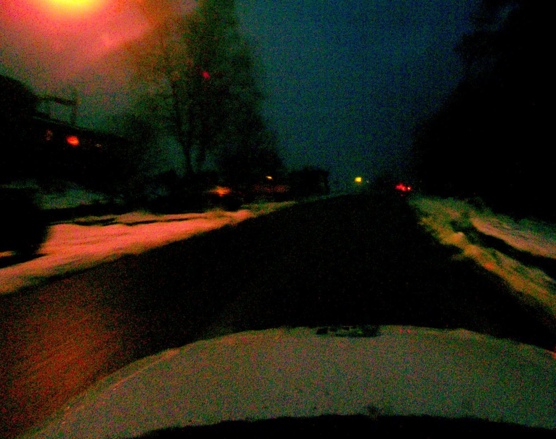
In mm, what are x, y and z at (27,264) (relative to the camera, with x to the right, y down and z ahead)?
(-4234, 707, 7877)

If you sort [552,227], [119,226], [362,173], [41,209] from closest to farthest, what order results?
[41,209]
[552,227]
[119,226]
[362,173]

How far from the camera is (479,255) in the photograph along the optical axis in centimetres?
661

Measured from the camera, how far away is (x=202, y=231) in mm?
12259

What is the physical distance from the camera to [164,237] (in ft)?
35.4

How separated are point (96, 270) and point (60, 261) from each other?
2.49ft

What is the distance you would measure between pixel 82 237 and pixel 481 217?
11669 millimetres

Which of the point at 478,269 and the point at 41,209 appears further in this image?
the point at 41,209

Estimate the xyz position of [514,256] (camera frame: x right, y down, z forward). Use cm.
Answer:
(387, 62, 604)

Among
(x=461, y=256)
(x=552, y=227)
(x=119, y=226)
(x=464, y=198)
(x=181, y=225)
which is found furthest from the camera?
(x=464, y=198)

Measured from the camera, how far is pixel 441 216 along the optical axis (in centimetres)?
1352

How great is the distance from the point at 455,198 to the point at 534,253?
1598cm

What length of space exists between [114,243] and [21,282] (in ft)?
10.9

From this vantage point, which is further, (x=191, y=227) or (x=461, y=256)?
(x=191, y=227)

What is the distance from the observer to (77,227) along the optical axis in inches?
595

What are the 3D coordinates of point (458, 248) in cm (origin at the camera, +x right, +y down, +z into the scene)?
(377, 60, 781)

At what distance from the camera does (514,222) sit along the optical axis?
435 inches

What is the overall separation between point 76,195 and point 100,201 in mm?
1547

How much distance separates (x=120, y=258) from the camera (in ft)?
27.8

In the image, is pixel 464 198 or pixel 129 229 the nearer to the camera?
pixel 129 229

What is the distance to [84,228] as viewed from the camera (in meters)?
14.8

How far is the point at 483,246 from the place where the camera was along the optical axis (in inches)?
282

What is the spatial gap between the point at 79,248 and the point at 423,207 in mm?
13842
